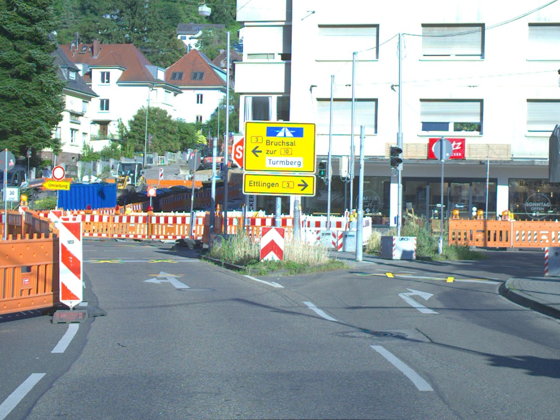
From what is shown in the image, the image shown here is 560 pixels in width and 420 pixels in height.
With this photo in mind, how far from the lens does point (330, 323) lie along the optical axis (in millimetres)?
15543

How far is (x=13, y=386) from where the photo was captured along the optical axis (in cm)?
993

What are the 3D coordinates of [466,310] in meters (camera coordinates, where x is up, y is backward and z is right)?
(-1.50, -18.02, 2.81)

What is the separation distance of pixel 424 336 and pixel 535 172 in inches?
1336

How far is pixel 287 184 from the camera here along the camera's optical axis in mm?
28231

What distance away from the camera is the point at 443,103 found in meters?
47.9

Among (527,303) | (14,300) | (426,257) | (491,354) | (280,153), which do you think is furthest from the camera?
(426,257)

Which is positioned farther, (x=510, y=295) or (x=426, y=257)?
(x=426, y=257)

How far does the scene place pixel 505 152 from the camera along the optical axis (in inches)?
1804

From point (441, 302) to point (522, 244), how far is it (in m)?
22.4

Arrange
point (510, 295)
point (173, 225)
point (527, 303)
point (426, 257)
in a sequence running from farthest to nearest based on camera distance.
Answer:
point (173, 225) → point (426, 257) → point (510, 295) → point (527, 303)

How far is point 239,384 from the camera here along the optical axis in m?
10.1

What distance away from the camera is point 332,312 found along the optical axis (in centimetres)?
1743

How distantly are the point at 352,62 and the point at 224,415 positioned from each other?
133ft

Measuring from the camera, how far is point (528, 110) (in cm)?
4695

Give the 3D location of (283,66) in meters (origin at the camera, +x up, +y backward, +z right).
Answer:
(5.90, -49.76, 0.15)

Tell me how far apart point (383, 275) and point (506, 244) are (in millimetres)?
16165

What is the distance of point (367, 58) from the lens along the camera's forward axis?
48.5 metres

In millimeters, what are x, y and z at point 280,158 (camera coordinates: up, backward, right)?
(1220, -28246, 11)

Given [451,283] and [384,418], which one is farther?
[451,283]

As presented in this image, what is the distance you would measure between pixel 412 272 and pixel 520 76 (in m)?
22.3

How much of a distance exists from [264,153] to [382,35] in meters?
21.5
